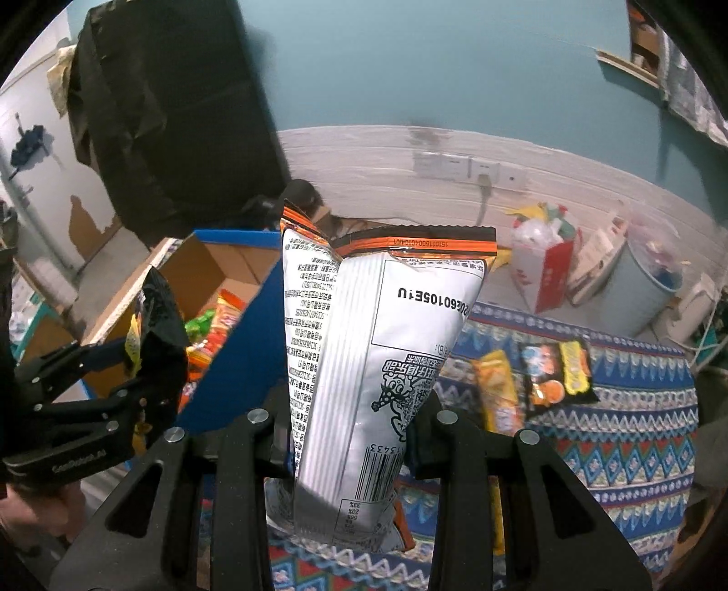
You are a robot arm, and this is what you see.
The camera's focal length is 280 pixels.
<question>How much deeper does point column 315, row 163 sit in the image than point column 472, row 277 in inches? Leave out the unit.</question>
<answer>33.8</answer>
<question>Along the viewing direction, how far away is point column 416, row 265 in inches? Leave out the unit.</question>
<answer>3.0</answer>
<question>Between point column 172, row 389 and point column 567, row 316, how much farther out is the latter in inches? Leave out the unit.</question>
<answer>21.1</answer>
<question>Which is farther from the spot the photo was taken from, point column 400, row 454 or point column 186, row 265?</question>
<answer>point column 186, row 265</answer>
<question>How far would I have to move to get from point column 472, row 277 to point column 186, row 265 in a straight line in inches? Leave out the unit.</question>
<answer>17.4</answer>
